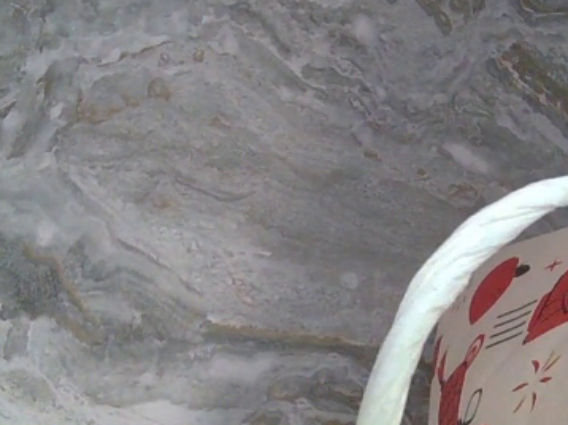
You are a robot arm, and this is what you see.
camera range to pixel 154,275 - 36.7 cm
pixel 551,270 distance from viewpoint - 20.5 cm
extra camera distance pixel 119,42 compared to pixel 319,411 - 5.9 cm
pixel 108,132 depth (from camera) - 39.1 cm
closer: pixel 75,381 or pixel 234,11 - pixel 75,381
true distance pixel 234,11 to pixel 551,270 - 29.0 cm
